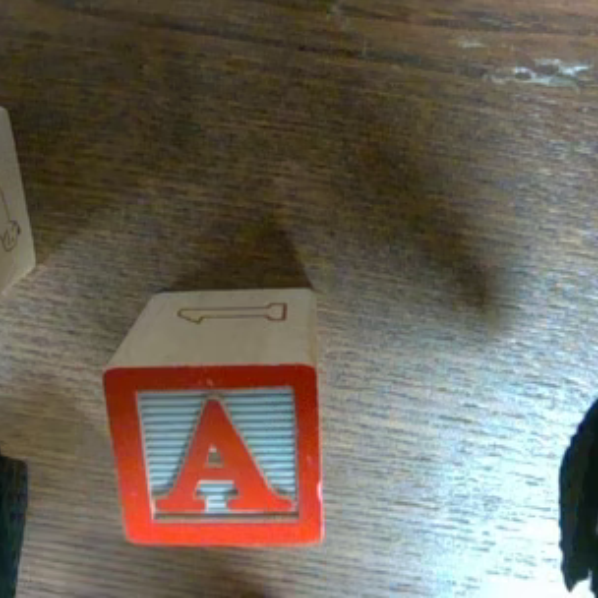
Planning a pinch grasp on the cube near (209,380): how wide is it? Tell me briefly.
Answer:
The cube near (209,380): about 30 mm.
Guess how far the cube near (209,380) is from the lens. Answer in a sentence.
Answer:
It's roughly 88 mm from the lens.
